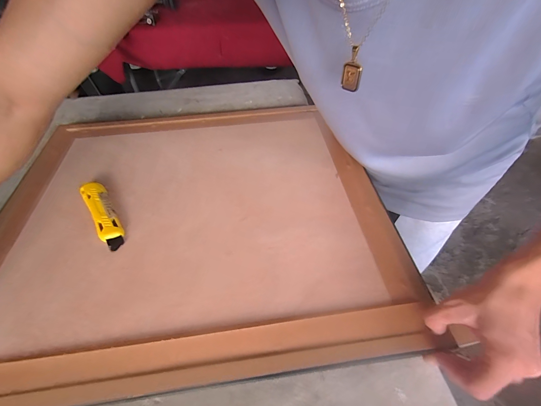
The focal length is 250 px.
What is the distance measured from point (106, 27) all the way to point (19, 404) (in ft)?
1.213

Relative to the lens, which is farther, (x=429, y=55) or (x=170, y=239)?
(x=170, y=239)

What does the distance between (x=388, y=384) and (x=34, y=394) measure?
1.213 ft

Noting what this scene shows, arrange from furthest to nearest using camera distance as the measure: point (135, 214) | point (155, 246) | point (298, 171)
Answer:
point (298, 171) → point (135, 214) → point (155, 246)

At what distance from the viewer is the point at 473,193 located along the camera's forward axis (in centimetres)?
45.1

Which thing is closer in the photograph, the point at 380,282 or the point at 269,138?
the point at 380,282

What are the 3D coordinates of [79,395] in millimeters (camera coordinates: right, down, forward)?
(-196, 197, 258)

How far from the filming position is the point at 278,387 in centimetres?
27.0

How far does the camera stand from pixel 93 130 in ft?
1.770

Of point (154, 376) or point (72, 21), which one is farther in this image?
point (154, 376)

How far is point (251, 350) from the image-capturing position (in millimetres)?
285

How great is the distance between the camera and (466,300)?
24.9 cm

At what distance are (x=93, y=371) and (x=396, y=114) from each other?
0.397 m

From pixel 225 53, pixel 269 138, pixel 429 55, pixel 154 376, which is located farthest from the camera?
pixel 225 53

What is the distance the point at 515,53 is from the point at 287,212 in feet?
0.964

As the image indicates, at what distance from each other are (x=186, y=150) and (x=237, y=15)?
85.8cm

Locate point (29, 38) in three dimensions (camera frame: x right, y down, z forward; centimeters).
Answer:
(-17.9, -12.2, 18.8)

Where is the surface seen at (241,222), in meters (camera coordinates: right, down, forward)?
(-0.043, 0.030, 0.382)

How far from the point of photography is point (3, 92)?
21.2cm

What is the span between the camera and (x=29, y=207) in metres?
0.407

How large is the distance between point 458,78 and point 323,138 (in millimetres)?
342

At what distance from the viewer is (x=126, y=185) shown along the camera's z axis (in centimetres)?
44.2

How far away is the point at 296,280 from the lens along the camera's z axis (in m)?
0.334
